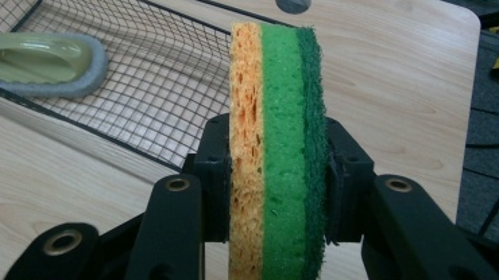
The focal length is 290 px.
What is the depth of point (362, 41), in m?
0.379
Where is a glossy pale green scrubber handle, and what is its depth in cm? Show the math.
Pixel: (39, 58)
Edge pixels: (37, 34), (37, 82)
Size in the image = 82 - 34 = 48 px
True size ~ 5.3 cm
Depth = focal length * true size / size in the image = 290 * 5.3 / 48 = 32.0 cm
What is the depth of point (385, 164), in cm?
31.7
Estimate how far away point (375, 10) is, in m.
0.400
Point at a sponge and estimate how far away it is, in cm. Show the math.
Pixel: (278, 142)
Edge pixels: (231, 150), (325, 150)
Size in the image = 325 - 231 = 94 px
True size ~ 2.6 cm
Depth = focal length * true size / size in the image = 290 * 2.6 / 94 = 8.0 cm
